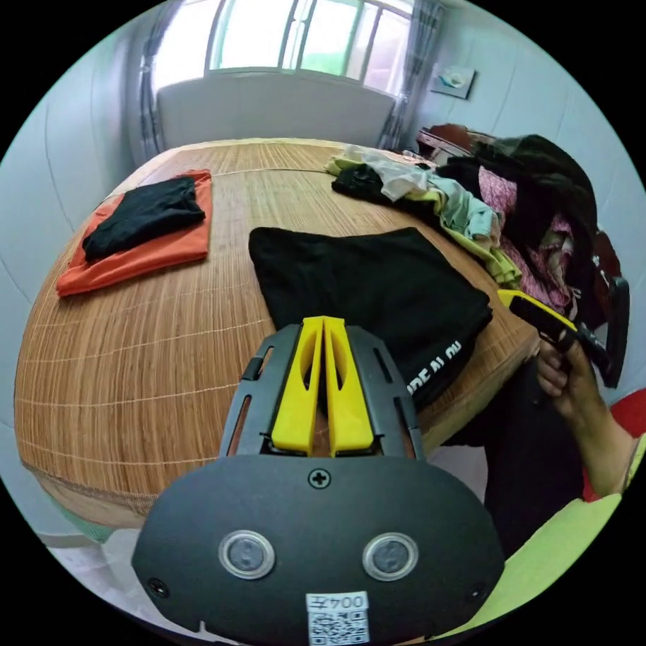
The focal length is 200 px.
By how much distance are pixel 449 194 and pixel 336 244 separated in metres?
0.441

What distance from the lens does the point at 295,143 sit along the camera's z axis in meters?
0.870

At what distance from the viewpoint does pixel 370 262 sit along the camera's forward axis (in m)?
0.297

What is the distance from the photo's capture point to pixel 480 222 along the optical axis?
1.304 ft

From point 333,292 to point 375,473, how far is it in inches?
8.96

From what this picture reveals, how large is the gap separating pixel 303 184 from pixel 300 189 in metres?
0.049

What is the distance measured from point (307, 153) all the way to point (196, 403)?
3.396 ft

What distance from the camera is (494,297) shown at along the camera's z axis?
13.89 inches

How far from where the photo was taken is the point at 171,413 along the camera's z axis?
0.147 metres

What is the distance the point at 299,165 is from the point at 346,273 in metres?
0.581

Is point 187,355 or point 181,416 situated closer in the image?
point 181,416

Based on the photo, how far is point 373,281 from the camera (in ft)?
0.932

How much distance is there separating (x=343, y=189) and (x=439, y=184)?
0.307 m

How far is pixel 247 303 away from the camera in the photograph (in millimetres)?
233

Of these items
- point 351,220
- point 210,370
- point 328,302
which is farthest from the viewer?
point 351,220

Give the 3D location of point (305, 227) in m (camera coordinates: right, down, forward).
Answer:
(-0.032, -0.177, 0.347)

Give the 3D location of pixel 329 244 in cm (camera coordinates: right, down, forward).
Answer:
(1.0, -12.4, 30.1)

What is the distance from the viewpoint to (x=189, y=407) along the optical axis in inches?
6.10

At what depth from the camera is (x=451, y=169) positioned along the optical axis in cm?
55.4

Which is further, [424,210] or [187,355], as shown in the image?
[424,210]

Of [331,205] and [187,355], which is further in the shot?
[331,205]

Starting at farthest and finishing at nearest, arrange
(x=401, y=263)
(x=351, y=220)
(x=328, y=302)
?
(x=351, y=220), (x=401, y=263), (x=328, y=302)

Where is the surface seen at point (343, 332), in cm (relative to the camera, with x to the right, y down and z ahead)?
(1.2, 0.5, 11.1)
